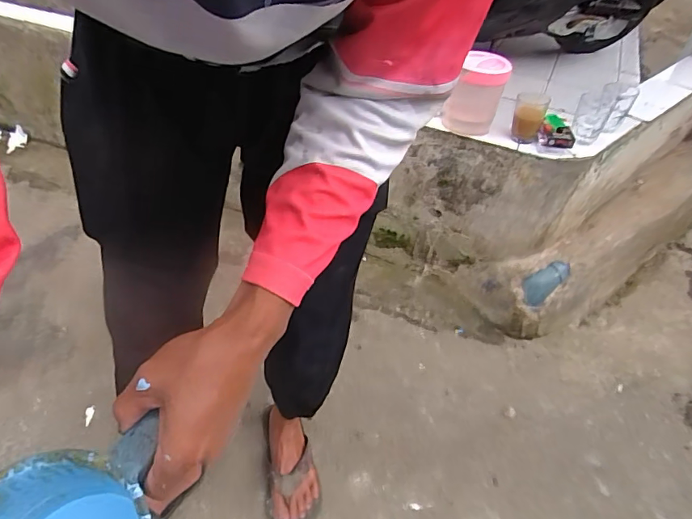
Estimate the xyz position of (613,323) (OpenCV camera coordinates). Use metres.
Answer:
(0.768, 0.184, 1.308)

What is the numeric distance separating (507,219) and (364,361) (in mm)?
508

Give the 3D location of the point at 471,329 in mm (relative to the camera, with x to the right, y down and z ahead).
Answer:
(350, 195, 1271)

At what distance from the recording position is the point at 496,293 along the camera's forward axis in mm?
1236

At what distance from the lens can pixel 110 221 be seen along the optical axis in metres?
0.564

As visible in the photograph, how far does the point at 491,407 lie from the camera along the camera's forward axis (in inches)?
43.20

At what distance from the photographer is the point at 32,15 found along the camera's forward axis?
58.0 centimetres

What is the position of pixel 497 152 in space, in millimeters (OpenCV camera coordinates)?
(342, -241, 1028)

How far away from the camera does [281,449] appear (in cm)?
92.0

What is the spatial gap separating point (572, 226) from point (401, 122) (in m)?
1.022

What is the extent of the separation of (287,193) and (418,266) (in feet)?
3.397

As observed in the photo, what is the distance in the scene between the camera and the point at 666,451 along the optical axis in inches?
42.37

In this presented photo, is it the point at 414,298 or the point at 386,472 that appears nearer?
the point at 386,472

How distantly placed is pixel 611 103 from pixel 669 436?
2.639 feet

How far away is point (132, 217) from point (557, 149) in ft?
2.818

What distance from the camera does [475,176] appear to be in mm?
1096

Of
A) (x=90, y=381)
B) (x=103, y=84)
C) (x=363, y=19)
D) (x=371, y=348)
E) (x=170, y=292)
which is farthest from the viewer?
(x=371, y=348)

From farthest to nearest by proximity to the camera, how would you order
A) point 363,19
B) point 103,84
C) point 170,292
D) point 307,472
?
1. point 307,472
2. point 170,292
3. point 103,84
4. point 363,19

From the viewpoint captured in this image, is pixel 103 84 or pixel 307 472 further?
pixel 307 472

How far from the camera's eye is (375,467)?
98.8 centimetres

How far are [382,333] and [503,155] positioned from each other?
0.551 meters

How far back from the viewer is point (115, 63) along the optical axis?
0.461 m
